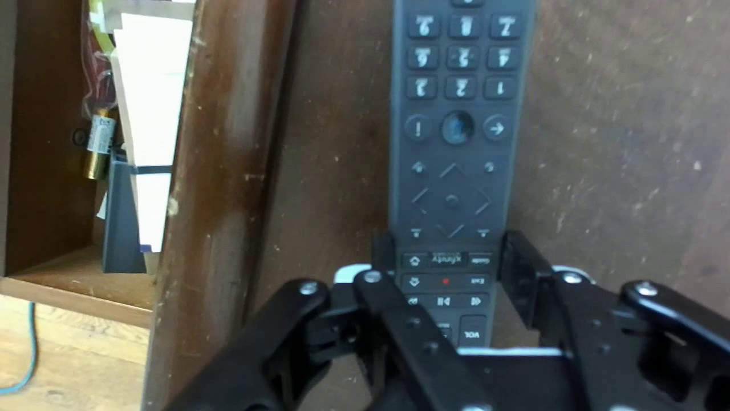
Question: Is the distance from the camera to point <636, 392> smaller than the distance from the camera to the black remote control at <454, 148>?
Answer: Yes

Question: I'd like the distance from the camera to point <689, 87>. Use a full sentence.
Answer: The z-distance from the camera to point <689, 87> is 0.172 metres.

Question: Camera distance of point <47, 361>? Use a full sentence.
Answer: Measured from the camera, point <47, 361> is 0.948 metres away.

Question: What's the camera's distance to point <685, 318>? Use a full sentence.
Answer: The camera's distance to point <685, 318> comes out to 0.105 metres.

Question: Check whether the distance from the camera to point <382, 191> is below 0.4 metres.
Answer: Yes

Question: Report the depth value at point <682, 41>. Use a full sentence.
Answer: Point <682, 41> sits 0.169 metres from the camera.

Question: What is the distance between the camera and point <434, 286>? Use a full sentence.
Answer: The depth of point <434, 286> is 0.166 metres.

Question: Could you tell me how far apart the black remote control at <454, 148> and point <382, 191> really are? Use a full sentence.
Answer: The real-world distance between the black remote control at <454, 148> and point <382, 191> is approximately 0.045 metres.

